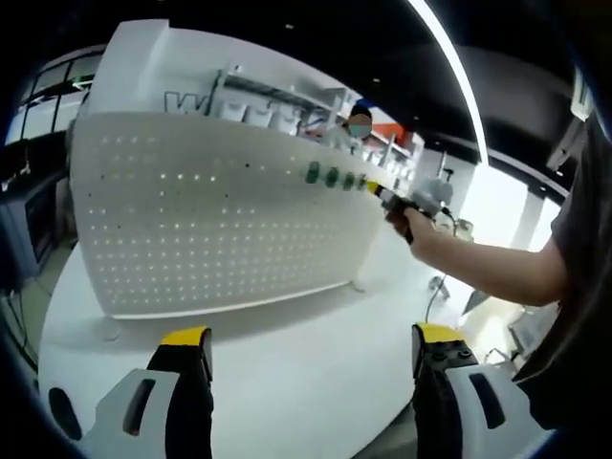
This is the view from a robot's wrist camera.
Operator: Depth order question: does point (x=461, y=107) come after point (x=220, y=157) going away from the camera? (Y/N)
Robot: Y
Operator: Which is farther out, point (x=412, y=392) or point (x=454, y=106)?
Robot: point (x=454, y=106)
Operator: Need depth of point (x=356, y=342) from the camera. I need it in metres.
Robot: 0.41
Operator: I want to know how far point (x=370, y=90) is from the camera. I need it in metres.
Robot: 2.80
